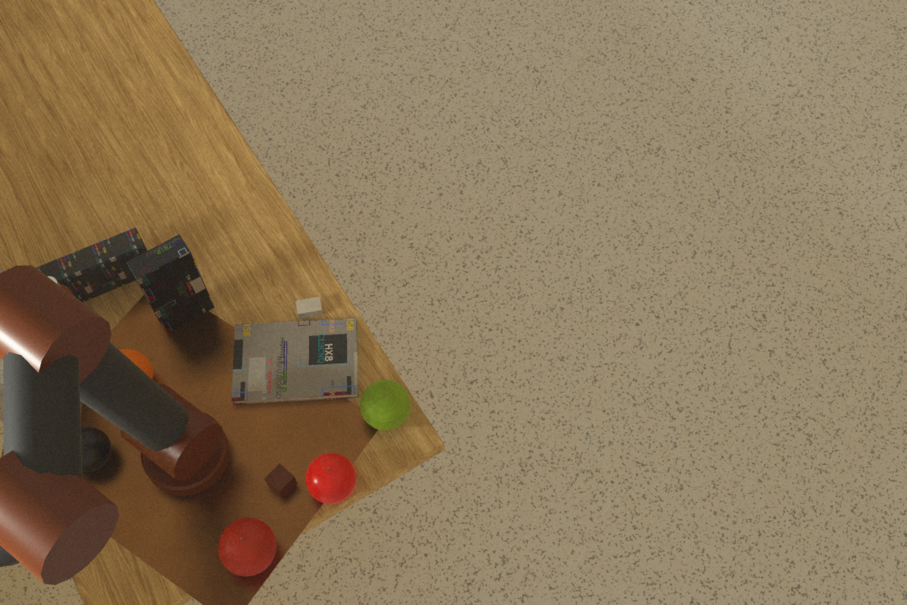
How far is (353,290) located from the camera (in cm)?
242.8

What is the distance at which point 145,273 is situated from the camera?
152.5 cm

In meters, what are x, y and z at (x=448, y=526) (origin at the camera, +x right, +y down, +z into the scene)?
(-0.010, 0.465, 2.163)

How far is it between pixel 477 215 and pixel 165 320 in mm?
1046

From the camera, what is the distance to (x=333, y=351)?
164.8 centimetres

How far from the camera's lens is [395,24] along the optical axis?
281.6cm

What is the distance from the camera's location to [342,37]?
279.4 cm

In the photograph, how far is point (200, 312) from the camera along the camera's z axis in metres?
1.69

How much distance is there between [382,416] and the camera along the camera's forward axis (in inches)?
60.93

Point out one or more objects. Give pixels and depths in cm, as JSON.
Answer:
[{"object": "box", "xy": [171, 283], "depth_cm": 158.1}, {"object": "book", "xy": [295, 361], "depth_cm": 164.0}]

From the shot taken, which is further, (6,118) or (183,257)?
(6,118)

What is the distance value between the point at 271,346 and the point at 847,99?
69.67 inches

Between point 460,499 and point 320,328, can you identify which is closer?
point 320,328

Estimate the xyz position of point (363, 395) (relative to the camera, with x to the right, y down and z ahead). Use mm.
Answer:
(-136, 141, 1570)

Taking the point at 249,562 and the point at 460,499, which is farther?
the point at 460,499

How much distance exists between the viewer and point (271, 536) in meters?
1.47

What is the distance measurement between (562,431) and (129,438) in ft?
3.46

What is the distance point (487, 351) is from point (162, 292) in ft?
3.07
